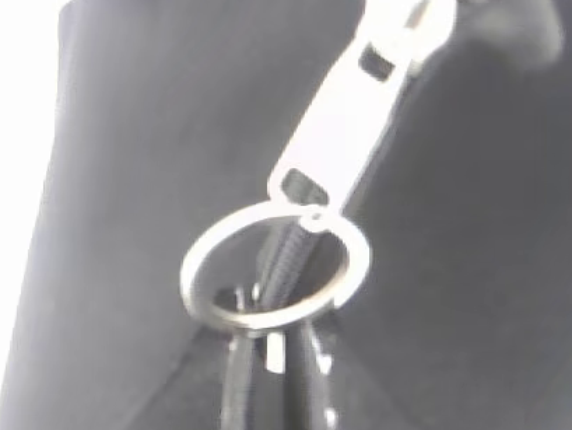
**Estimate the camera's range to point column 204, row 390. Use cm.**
Around 8.7 cm

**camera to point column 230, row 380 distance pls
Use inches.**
Around 3.5 in

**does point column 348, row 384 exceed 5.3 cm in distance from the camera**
Yes

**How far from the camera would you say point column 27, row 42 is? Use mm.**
Around 261 mm

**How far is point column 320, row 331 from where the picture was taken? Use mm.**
Around 103 mm

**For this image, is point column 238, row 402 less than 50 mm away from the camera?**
No

